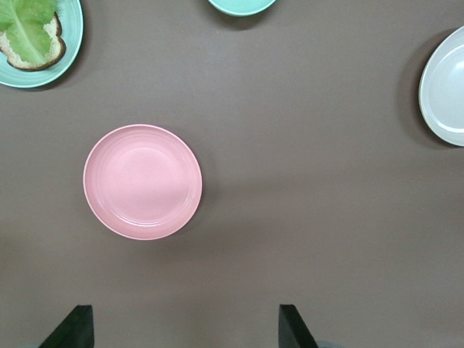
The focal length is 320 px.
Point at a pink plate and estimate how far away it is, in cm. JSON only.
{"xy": [141, 181], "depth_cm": 54.3}
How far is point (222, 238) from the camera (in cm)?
57.3
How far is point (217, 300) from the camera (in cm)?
60.1
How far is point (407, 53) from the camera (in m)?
0.504
